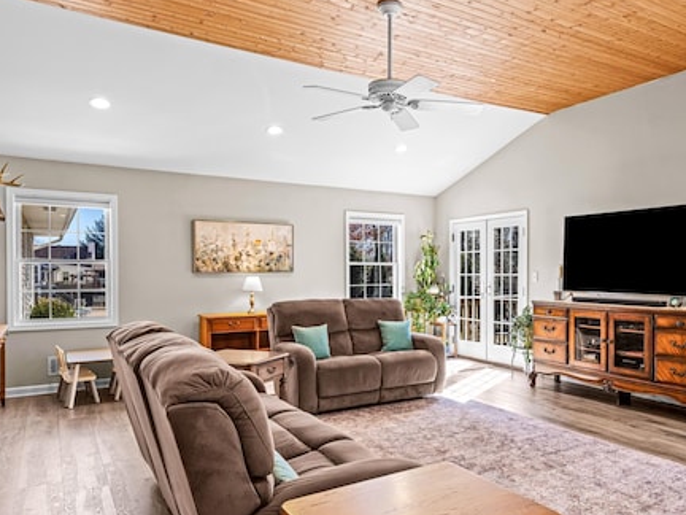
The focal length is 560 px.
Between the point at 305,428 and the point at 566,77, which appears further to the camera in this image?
the point at 566,77

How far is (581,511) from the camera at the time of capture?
289 cm

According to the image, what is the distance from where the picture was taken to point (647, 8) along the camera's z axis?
148 inches

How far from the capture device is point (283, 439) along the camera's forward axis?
2.91 meters

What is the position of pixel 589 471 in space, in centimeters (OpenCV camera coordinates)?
(161, 139, 344)

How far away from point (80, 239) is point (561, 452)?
548 cm

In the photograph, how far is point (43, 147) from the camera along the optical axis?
20.0 feet

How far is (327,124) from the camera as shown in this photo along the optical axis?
20.5 feet

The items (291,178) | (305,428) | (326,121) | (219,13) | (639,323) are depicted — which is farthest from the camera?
(291,178)

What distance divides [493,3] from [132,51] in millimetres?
2811

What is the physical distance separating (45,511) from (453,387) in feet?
13.2

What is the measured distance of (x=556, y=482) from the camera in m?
3.29

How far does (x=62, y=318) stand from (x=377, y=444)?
13.4 ft

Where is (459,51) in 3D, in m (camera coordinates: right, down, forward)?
(0.99, -1.72, 4.65)

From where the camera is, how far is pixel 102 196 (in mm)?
6609

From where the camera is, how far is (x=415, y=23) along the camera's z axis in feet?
13.6

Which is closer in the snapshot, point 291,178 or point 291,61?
point 291,61

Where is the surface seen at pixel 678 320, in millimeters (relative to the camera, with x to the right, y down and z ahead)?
(2900, 541, 4509)

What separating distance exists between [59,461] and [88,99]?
3080 mm

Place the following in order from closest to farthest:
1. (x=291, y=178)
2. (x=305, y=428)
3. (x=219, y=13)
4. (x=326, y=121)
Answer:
1. (x=305, y=428)
2. (x=219, y=13)
3. (x=326, y=121)
4. (x=291, y=178)

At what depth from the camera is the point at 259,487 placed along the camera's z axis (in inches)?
71.4

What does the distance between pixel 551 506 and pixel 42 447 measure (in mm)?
3660

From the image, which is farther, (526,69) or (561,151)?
(561,151)
